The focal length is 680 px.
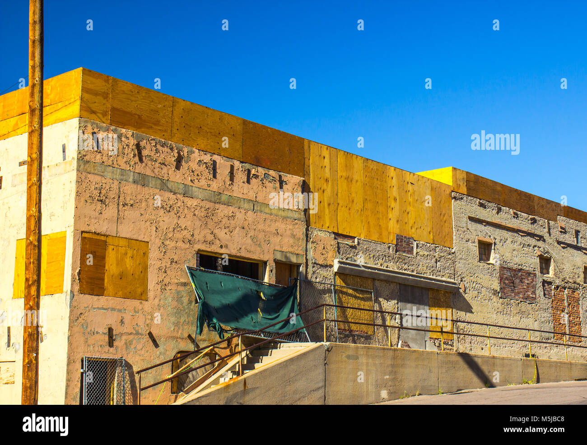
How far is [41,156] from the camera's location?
1298cm

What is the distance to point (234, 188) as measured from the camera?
17656 mm

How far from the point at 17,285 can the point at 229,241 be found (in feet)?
16.7

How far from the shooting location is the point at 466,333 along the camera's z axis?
21922mm

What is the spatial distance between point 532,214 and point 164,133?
16.3m

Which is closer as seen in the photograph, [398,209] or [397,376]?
[397,376]

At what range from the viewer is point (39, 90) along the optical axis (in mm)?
13047

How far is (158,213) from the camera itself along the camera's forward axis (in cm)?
1594

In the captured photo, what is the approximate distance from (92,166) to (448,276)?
12.7 metres

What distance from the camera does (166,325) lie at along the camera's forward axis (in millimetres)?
15492

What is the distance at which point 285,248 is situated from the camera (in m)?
18.5

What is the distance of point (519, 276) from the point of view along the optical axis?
25.1m

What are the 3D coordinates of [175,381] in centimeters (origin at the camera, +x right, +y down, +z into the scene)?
(-270, 363, 1548)

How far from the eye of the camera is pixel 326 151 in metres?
20.2

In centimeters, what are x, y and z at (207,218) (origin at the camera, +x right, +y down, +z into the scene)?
(-215, -11, 1688)

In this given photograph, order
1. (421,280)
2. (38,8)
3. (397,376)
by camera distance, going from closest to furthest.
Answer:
(38,8), (397,376), (421,280)

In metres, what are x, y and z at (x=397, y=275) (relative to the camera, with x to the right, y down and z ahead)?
(3.17, 1.64, 20.77)

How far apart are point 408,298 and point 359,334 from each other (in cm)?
252

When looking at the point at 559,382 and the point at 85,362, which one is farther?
the point at 559,382

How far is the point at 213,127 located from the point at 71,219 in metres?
4.73

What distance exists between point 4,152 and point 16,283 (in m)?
3.35

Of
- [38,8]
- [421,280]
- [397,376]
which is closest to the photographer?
[38,8]
